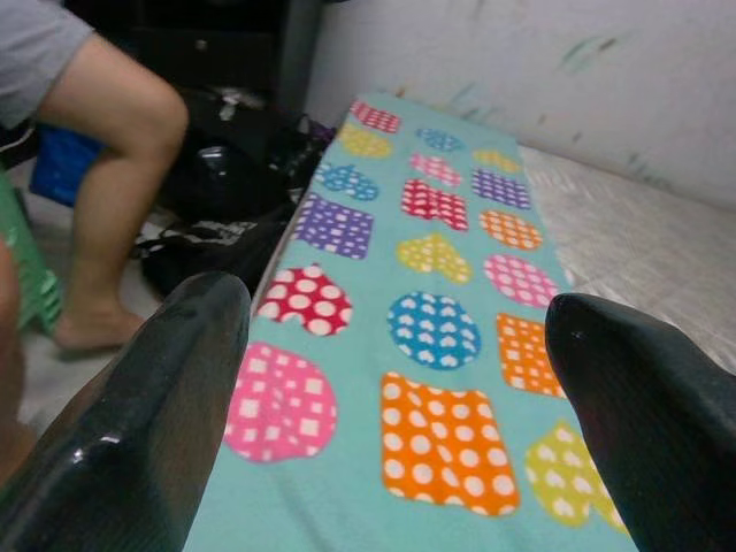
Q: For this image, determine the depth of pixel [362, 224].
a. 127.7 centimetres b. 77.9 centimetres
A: b.
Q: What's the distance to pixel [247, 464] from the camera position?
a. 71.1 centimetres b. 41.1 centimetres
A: b.
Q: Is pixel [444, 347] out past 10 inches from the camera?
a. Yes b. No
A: a.
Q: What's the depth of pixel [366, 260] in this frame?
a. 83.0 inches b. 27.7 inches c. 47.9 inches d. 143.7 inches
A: b.
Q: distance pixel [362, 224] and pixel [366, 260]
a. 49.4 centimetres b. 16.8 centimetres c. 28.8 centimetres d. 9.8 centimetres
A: d.
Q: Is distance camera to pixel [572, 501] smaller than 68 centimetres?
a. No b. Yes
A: b.
